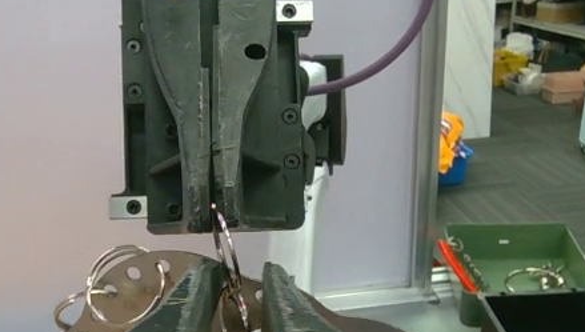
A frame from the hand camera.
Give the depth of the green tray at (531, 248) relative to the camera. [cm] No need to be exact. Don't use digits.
ninety-seven centimetres
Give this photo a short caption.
Robot gripper holding a metal ring
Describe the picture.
A black robotic gripper holds a metal ring above a brown surface with holes and more rings, with a green bin to the right and a cluttered room behind.
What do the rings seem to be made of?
Shiny silvery metal
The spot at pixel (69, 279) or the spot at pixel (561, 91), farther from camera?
the spot at pixel (561, 91)
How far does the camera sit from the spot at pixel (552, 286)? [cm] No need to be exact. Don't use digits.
ninety centimetres
